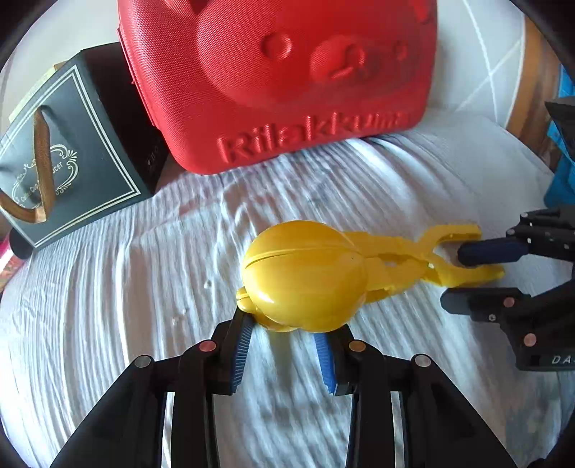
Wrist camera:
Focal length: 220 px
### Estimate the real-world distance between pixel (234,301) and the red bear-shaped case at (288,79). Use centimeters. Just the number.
15.3

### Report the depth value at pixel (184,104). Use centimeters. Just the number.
11.3

